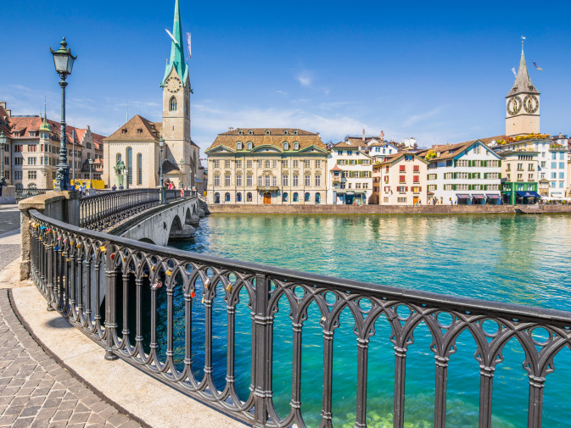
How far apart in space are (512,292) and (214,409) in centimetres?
1790

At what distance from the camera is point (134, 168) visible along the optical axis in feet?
237

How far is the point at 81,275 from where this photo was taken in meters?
4.47

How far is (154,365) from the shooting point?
138 inches

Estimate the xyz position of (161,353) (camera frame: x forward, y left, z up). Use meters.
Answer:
(10.30, 3.13, -3.53)

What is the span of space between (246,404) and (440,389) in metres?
1.39

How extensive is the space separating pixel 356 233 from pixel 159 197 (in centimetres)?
2132

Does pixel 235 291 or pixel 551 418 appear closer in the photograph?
pixel 235 291

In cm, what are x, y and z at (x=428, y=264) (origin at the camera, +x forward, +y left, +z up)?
(2345, -827, -292)

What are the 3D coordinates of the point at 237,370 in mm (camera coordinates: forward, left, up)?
(10009, 1186, -3835)

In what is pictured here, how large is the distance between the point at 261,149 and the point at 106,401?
69.2 meters

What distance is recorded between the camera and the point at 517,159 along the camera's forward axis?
74385mm

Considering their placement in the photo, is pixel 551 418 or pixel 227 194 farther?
pixel 227 194

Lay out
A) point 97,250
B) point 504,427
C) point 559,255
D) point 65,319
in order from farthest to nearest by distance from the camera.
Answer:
1. point 559,255
2. point 504,427
3. point 65,319
4. point 97,250

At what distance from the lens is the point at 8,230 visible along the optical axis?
1470 centimetres

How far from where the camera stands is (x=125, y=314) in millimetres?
3469

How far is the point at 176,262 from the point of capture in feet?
10.2

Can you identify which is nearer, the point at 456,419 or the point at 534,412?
the point at 534,412

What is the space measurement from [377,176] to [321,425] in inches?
3042

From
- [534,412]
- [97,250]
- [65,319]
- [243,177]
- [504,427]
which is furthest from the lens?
[243,177]

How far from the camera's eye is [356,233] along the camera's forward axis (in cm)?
4027

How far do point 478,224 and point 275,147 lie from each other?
35776 millimetres

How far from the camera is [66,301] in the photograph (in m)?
4.99
